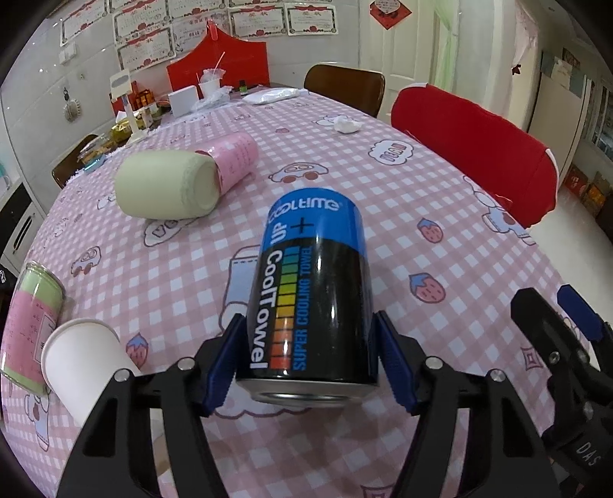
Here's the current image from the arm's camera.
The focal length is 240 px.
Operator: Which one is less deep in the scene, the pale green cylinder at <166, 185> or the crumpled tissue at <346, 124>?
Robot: the pale green cylinder
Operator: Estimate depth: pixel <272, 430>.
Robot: roughly 10.8 centimetres
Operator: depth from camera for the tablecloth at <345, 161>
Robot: roughly 28.6 centimetres
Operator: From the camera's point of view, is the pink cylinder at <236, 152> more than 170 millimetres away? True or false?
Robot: true
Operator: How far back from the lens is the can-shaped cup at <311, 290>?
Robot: roughly 9.4 centimetres
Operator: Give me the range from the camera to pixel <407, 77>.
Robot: roughly 149.2 centimetres
